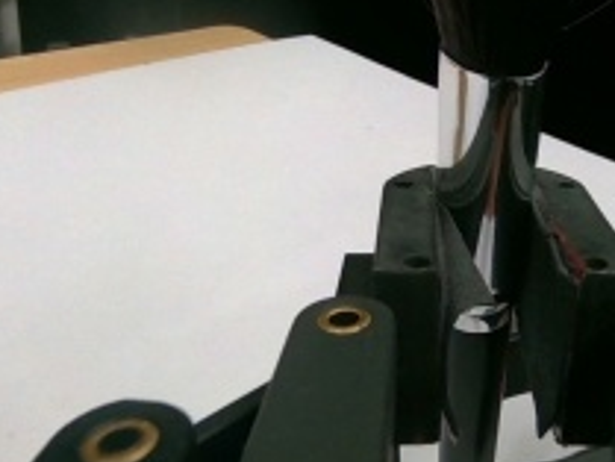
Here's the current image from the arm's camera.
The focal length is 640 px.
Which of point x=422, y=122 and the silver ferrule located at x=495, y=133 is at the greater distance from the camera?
point x=422, y=122

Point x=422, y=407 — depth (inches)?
approximately 3.2 inches

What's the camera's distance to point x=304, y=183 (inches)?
approximately 15.6 inches

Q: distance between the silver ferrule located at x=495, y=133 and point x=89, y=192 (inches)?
approximately 12.2 inches

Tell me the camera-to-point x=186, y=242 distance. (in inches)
approximately 13.2 inches

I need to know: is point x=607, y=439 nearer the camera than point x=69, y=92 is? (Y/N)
Y

